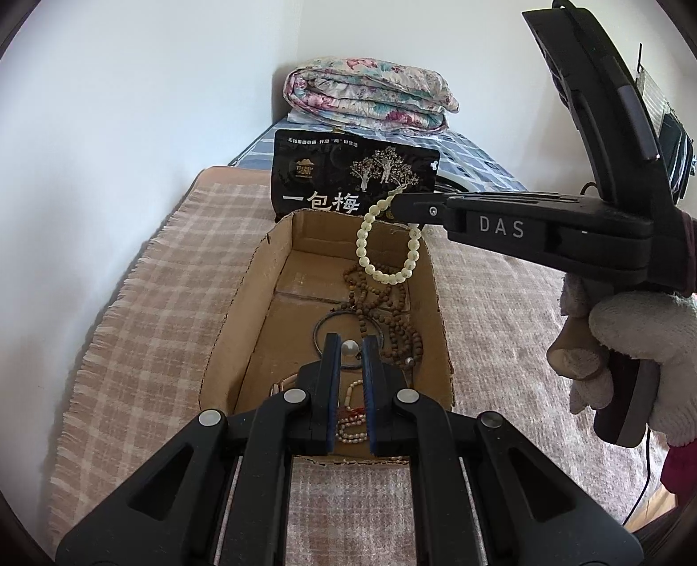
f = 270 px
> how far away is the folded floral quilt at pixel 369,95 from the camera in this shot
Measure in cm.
91.1 cm
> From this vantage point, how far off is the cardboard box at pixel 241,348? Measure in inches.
8.5 in
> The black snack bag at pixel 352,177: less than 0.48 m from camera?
yes
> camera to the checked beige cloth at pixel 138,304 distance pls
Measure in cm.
25.1 cm
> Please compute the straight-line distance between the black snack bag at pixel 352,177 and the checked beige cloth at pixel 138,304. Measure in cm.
32.3 cm
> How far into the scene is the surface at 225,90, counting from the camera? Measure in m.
0.481 m
